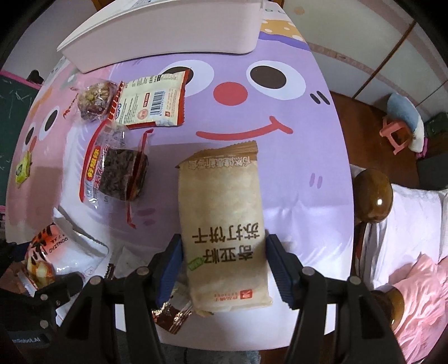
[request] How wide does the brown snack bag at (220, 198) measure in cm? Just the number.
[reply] 5.6
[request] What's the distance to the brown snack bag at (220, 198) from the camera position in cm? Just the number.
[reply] 11.4
